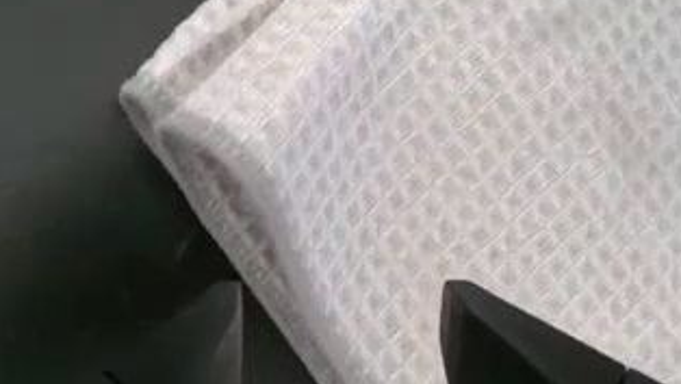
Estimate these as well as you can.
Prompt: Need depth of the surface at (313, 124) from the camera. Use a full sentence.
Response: The surface at (313, 124) lies at roughly 16.5 cm from the camera.

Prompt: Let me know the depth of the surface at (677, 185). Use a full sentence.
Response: The depth of the surface at (677, 185) is 21.7 cm.

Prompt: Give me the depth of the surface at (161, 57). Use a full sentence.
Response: The range from the camera to the surface at (161, 57) is 16.3 cm.

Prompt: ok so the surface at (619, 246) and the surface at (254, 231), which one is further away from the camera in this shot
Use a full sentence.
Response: Measured from the camera, the farther of the surface at (619, 246) and the surface at (254, 231) is the surface at (619, 246).

